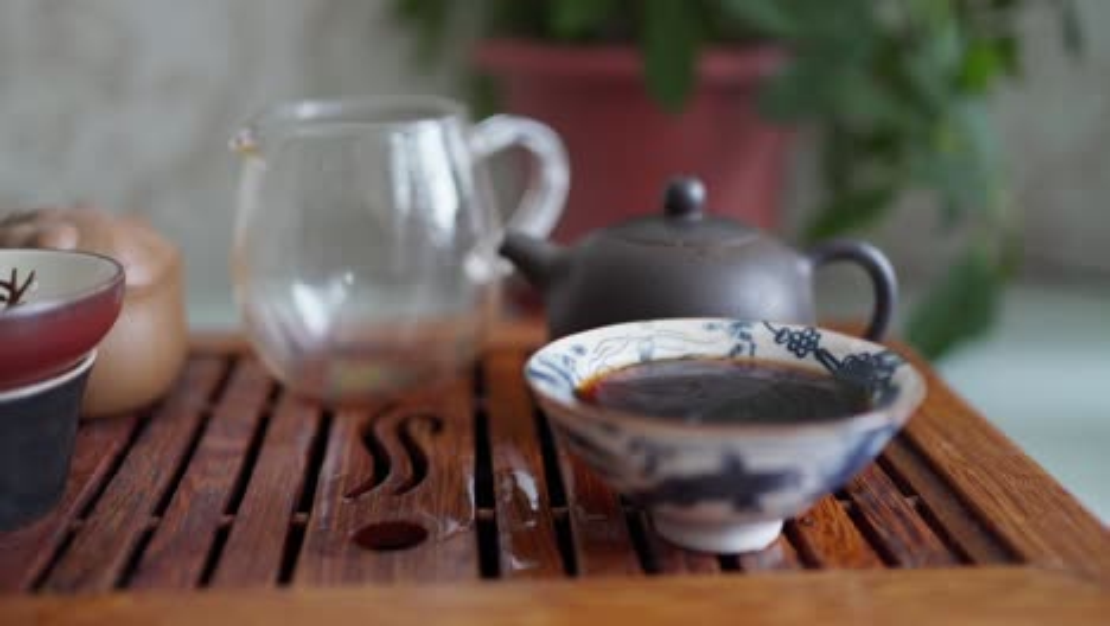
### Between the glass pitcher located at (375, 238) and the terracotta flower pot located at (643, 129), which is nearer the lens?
the glass pitcher

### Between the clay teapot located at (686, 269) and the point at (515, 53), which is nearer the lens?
the clay teapot located at (686, 269)

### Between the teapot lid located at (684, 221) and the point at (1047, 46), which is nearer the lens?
the teapot lid located at (684, 221)

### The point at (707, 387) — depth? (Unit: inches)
approximately 22.1 inches

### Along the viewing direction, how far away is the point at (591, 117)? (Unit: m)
approximately 0.919 meters

